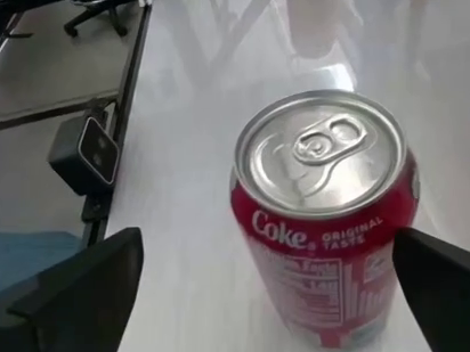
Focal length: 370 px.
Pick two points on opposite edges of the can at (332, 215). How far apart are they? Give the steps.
Real span ≈ 6.0 cm
Opposite edges: (251, 251), (418, 178)
Span in the image = √((418 - 251)² + (251 - 178)²) = 182 px
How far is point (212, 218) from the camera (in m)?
0.270
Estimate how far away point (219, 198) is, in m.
0.280
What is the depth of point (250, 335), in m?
0.213
